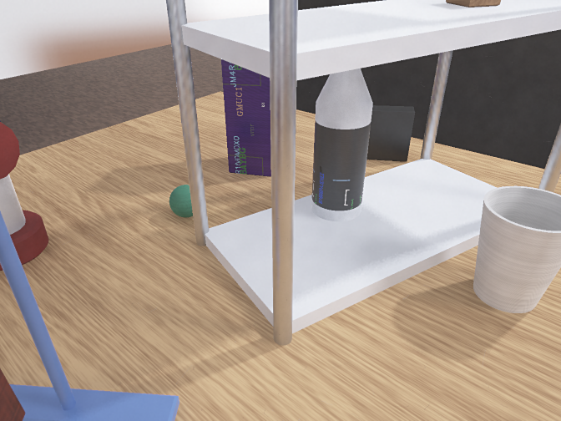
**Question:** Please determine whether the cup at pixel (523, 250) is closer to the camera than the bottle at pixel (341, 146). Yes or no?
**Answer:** yes

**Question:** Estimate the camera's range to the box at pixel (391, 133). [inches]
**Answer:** roughly 26.8 inches

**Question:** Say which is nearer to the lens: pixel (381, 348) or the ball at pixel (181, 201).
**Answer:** pixel (381, 348)

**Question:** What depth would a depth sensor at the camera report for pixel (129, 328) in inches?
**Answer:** roughly 15.5 inches

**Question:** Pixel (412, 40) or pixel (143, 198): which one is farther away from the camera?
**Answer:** pixel (143, 198)

